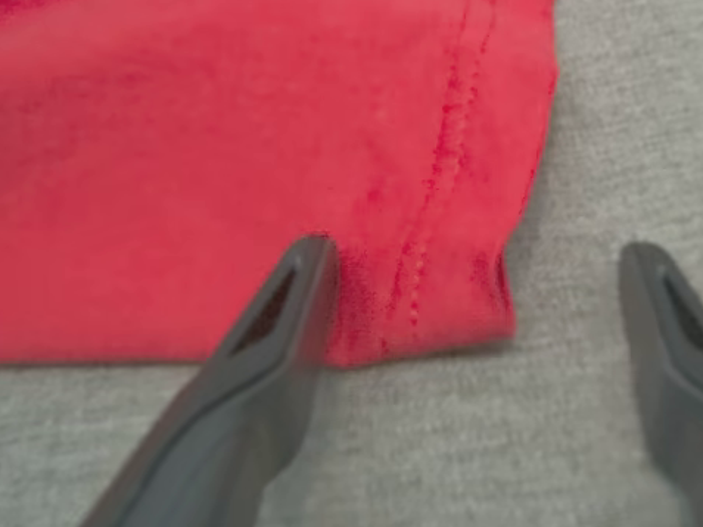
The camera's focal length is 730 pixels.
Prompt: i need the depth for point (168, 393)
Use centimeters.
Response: It's about 11.0 centimeters away.

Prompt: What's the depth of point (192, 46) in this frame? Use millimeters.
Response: The depth is 126 millimeters.

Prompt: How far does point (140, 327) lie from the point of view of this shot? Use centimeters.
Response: Roughly 11.7 centimeters.

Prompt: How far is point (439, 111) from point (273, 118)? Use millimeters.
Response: Just about 27 millimeters.

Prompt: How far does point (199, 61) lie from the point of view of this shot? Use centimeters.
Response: Estimated at 12.5 centimeters.

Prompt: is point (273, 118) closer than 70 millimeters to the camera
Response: no

